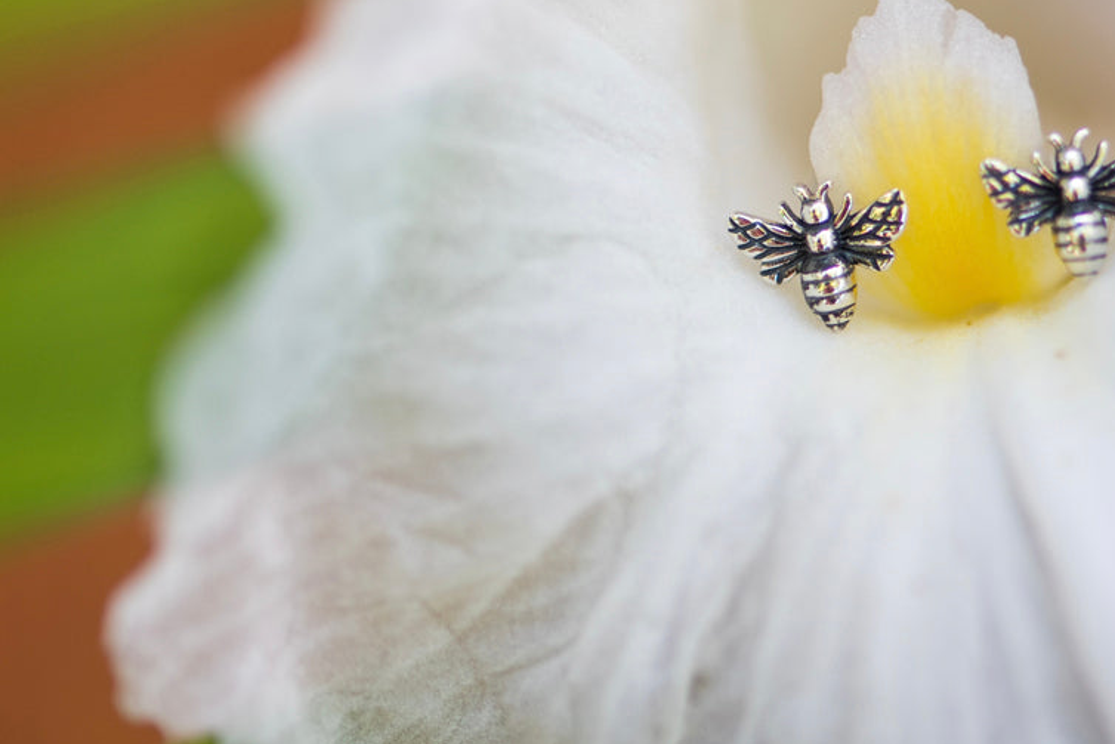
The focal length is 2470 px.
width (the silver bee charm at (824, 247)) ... 1.0 centimeters
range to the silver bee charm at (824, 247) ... 15.4 centimeters
